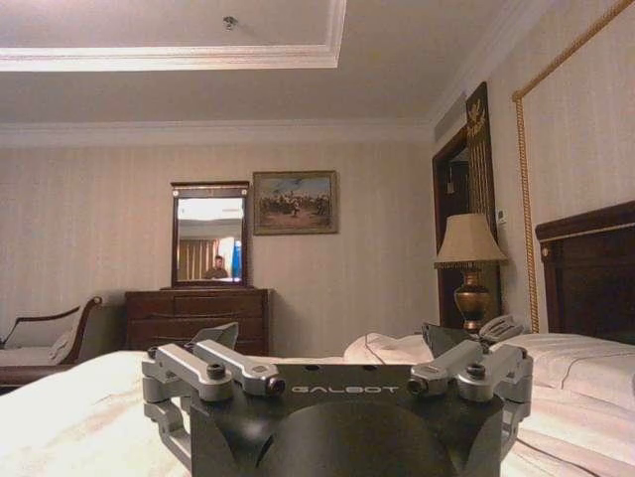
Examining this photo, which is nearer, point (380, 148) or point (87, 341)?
point (87, 341)

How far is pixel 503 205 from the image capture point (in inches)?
92.99

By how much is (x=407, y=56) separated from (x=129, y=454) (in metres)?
2.77

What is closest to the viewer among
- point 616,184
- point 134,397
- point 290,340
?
point 134,397

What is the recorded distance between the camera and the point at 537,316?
6.589 feet

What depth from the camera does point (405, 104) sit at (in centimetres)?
340.6

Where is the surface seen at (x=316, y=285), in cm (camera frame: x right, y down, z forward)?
(2.7, 40.4, 353.4)

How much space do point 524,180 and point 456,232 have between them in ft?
1.49

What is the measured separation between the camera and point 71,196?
355.1cm

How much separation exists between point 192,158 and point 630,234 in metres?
3.27

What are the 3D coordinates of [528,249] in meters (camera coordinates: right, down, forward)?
(1.161, 0.047, 2.081)

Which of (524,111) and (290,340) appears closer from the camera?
(524,111)

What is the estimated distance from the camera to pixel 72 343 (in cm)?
276.6

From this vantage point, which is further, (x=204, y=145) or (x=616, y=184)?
(x=204, y=145)

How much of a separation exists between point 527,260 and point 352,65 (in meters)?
1.76

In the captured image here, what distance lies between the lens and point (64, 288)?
3.46 meters

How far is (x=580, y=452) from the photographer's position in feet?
1.50

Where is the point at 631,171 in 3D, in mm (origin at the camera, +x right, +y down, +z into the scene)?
(1172, -257, 1415)

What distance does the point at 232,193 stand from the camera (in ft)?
11.72

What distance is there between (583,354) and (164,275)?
125.02 inches

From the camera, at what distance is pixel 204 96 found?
124.80 inches

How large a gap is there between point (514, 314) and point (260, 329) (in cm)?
178.7

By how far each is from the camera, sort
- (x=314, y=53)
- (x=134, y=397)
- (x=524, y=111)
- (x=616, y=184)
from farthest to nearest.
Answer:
1. (x=314, y=53)
2. (x=524, y=111)
3. (x=616, y=184)
4. (x=134, y=397)
